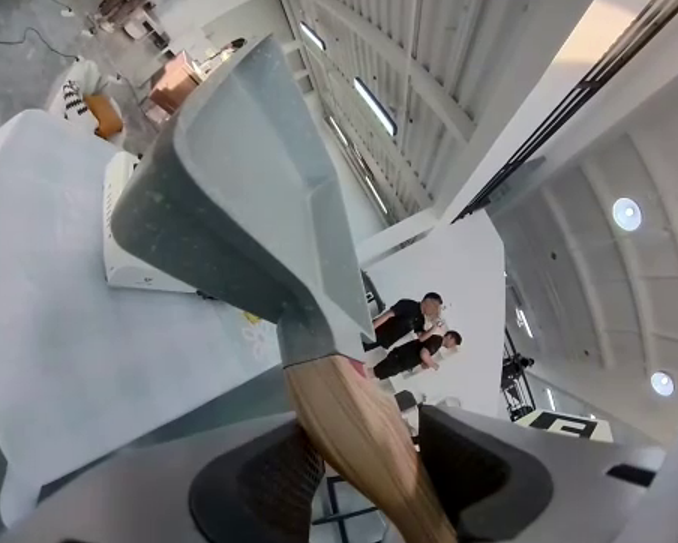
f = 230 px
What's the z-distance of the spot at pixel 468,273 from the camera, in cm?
approx. 374.6 centimeters
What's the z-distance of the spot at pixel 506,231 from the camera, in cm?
approx. 585.4 centimeters
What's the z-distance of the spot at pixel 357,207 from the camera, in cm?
approx. 609.3 centimeters
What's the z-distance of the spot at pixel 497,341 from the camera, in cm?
approx. 354.4 centimeters
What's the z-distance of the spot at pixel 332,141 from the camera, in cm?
approx. 643.1 centimeters
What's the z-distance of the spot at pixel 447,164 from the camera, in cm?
approx. 257.0 centimeters
